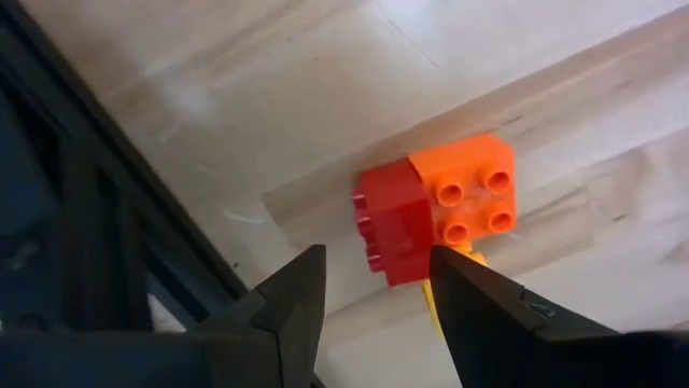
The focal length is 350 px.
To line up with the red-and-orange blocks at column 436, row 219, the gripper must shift right.
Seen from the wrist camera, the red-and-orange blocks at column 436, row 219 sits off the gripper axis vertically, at 0.6 cm up.
